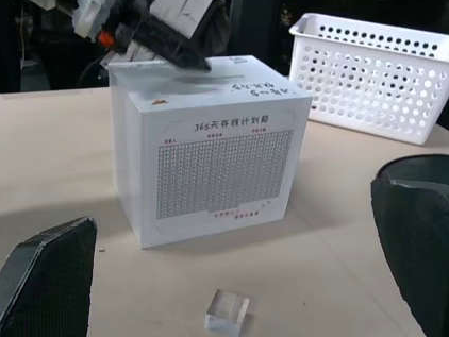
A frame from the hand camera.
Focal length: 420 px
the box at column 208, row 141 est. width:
18.7 cm.
